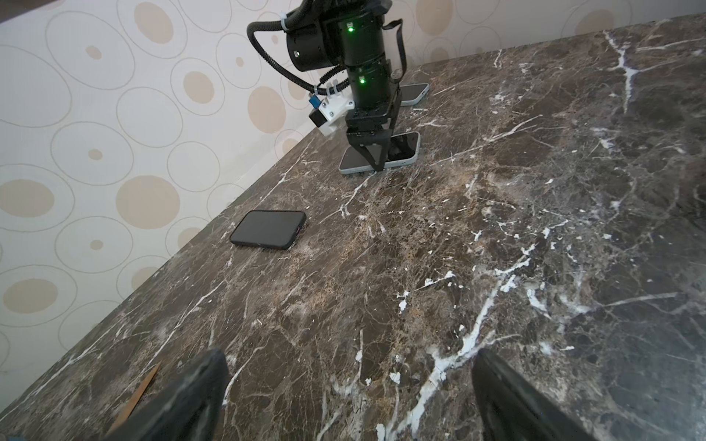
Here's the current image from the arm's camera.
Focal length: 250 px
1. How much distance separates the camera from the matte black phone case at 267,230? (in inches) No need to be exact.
17
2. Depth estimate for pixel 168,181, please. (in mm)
528
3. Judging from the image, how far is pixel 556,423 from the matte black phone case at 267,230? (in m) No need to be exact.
0.42
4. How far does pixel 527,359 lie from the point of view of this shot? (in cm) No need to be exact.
19
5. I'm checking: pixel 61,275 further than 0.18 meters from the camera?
Yes.
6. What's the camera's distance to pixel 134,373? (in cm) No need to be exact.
34
